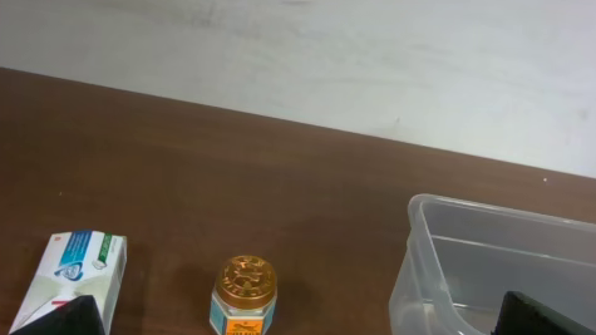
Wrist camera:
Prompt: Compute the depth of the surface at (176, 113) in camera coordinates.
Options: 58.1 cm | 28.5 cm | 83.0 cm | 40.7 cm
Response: 58.1 cm

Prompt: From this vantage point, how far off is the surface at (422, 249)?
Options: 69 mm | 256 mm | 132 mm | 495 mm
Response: 256 mm

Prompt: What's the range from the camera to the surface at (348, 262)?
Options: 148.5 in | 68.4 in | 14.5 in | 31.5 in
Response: 14.5 in

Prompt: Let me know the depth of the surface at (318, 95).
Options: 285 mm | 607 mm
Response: 607 mm

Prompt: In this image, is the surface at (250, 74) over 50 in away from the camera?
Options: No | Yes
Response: No

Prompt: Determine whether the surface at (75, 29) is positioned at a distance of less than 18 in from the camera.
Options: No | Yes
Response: No

